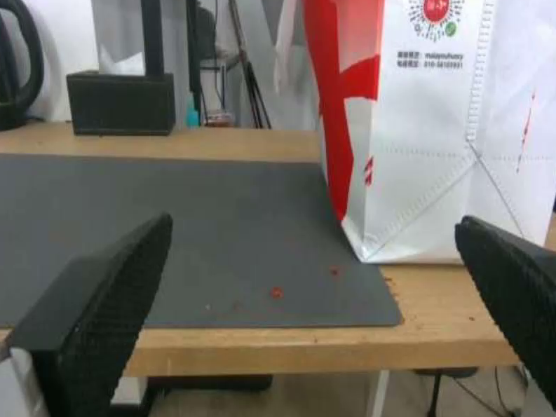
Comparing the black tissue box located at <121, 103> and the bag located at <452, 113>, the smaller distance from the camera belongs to the bag.
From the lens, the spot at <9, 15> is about 76.3 cm away.
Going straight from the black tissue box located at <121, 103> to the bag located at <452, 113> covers 67.5 cm.
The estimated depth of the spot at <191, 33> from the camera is 135.5 cm.
